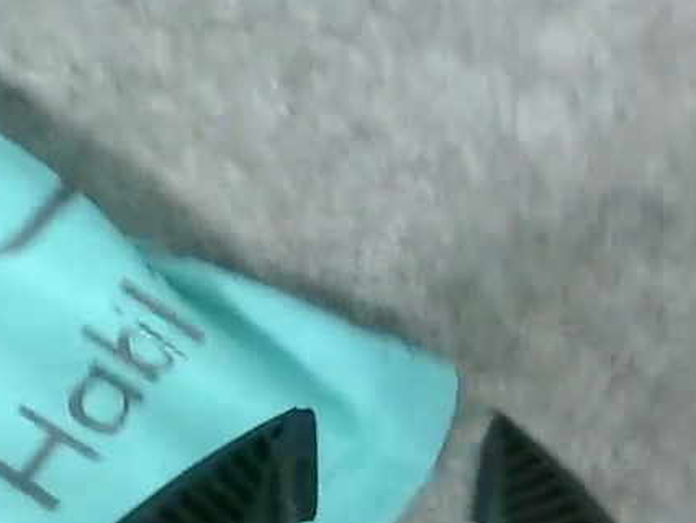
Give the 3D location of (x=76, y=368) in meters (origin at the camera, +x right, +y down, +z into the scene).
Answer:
(-0.058, 0.023, 0.157)

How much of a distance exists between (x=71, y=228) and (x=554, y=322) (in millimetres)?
107

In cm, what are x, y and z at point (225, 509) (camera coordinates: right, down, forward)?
(-1.7, 3.5, 10.2)

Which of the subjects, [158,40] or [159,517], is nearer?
[159,517]

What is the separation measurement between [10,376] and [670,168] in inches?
5.88

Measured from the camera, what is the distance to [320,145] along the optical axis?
15.8 centimetres

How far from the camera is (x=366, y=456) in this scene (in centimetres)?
16.4

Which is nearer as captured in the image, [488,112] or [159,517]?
[159,517]

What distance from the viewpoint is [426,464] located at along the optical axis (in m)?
0.17

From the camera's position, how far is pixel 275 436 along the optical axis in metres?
0.12

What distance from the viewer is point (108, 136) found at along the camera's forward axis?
155mm

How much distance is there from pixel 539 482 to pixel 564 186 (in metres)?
0.08

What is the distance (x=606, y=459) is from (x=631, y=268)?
0.162ft

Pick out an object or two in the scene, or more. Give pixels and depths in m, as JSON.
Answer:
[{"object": "printed lettering", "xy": [94, 412], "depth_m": 0.160}]

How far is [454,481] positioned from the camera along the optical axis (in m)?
0.18

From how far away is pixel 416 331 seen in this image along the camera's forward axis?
0.17 meters

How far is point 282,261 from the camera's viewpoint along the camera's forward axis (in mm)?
163
